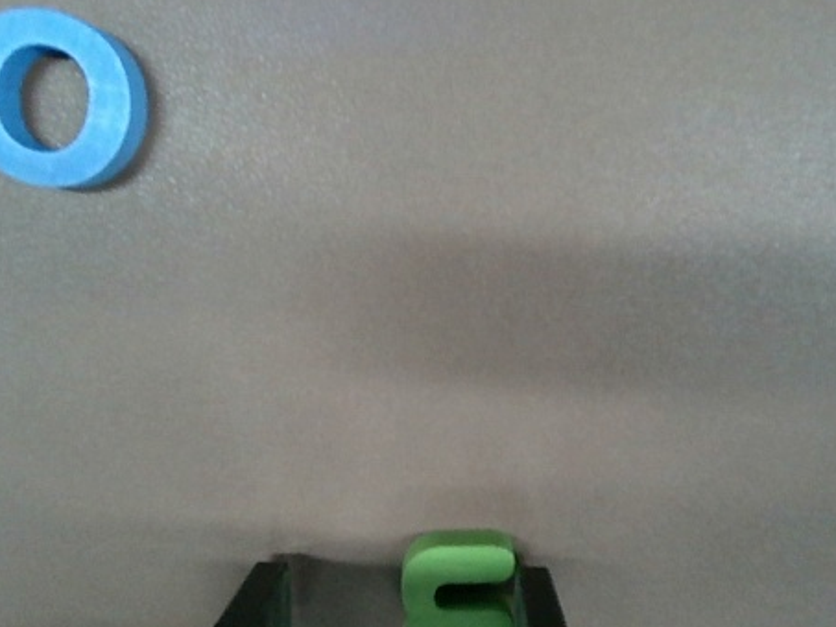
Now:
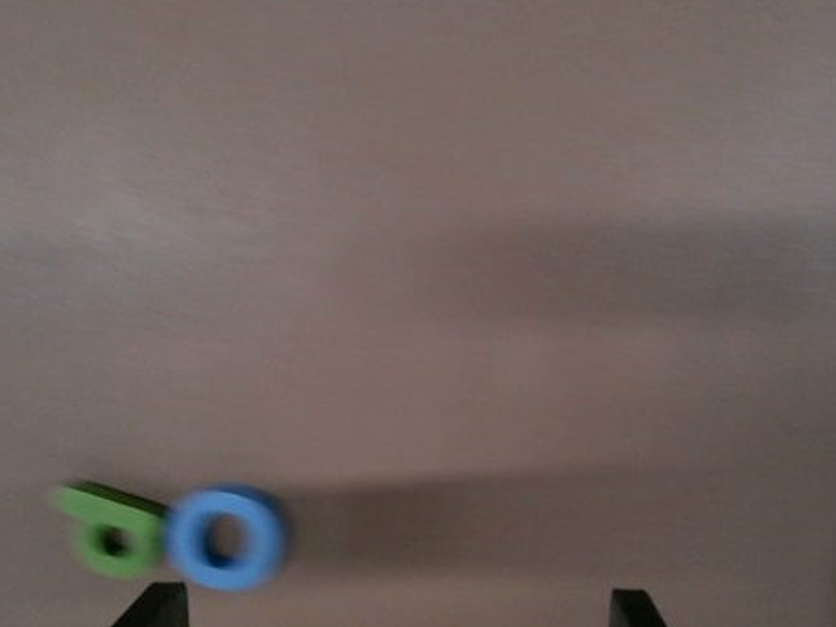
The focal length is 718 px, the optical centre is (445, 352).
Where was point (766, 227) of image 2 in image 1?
out of view
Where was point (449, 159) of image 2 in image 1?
out of view
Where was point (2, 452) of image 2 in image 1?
out of view
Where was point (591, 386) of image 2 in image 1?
out of view
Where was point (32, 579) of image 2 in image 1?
out of view
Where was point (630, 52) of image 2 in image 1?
out of view
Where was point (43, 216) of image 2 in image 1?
out of view
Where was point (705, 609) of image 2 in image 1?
out of view
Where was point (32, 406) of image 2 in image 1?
out of view
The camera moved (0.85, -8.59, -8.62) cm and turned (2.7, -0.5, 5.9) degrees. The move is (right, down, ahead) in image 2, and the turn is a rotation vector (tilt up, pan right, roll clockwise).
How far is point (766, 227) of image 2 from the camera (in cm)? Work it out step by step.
Same point in image 1: out of view, so can't triangulate
Estimated depth ≈ 21.8 cm
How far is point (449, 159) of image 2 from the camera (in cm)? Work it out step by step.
Same point in image 1: out of view, so can't triangulate
Estimated depth ≈ 21.2 cm
